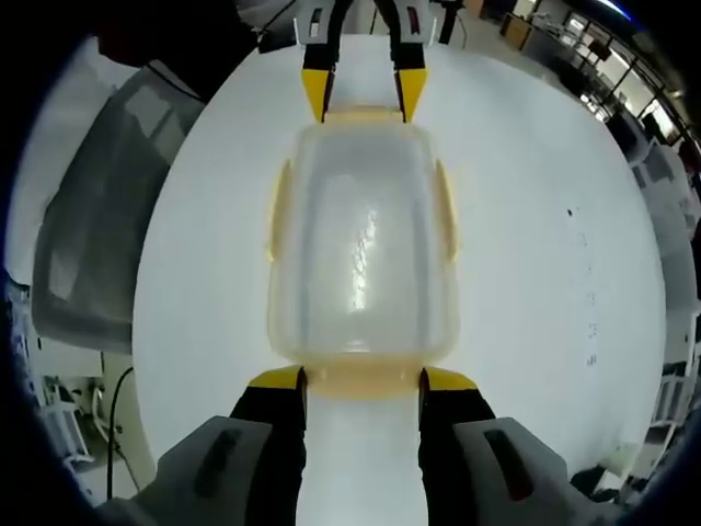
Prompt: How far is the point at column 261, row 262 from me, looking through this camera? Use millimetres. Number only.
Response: 202

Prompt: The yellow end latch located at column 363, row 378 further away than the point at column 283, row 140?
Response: No.

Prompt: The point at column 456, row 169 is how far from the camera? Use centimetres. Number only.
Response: 22.9

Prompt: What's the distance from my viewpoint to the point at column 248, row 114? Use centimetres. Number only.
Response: 25.9

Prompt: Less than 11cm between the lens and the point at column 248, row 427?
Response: Yes.

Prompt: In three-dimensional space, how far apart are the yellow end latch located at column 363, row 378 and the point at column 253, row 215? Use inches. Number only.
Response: 7.3

